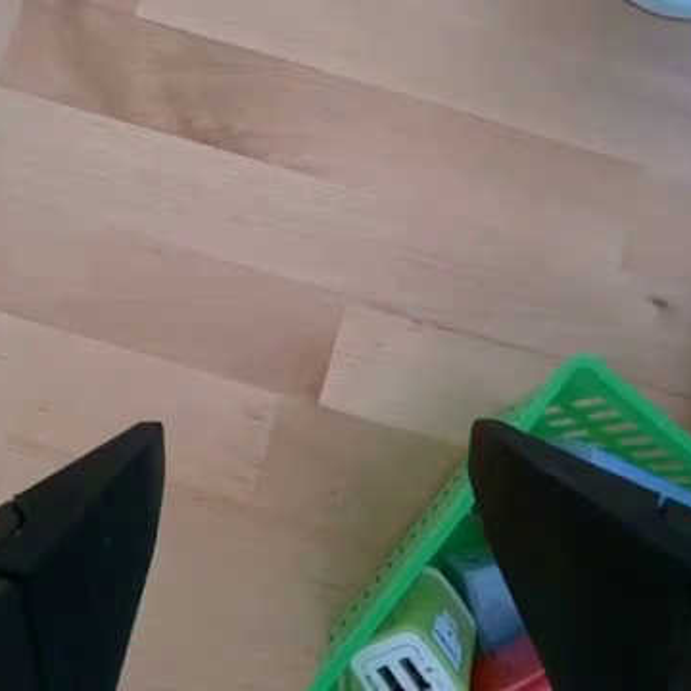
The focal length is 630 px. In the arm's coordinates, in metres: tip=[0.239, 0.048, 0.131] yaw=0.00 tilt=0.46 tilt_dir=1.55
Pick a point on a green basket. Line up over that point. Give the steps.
Green basket: pixel (586, 409)
Where the gripper would land: (289, 424)
Offset right in the image ≈ 0.106 m
Offset up in the image ≈ 0.007 m
Image right, in the arm's axes = (cos(yaw), sin(yaw)) = (cos(0.00), sin(0.00)) = (1.000, 0.000)
Image up, in the arm's axes = (-sin(yaw), cos(yaw)) = (0.000, 1.000)
Move = offset right × image right + offset up × image up = 0.106 × (1.000, 0.000) + 0.007 × (0.000, 1.000) = (0.106, 0.007) m
Goal = tip + move = (0.239, 0.048) + (0.106, 0.007) = (0.345, 0.055) m
Length of the move = √(0.106² + 0.007²) = 0.106 m
Lined up already (within 0.02 m)? 0.106 ≥ 0.02, so no
